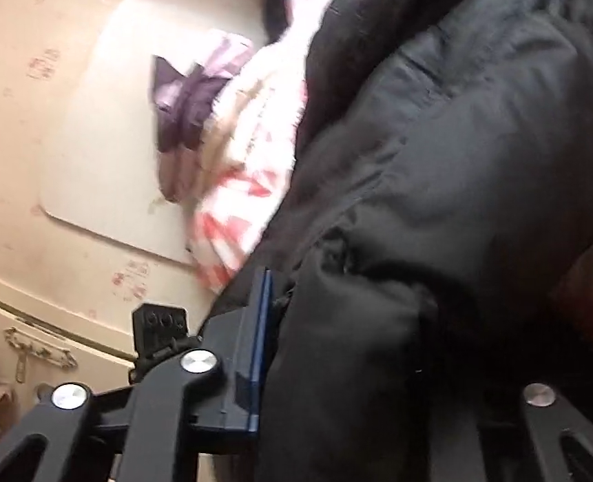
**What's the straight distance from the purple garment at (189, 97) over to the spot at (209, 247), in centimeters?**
Approx. 32.2 cm.

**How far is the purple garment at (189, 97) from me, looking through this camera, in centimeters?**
Approx. 85.7 cm.

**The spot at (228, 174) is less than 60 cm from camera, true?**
No.

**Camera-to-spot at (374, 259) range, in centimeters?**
Approx. 8.8 cm.

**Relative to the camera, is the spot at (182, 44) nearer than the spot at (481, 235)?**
No.

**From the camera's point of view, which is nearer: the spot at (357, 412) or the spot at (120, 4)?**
The spot at (357, 412).

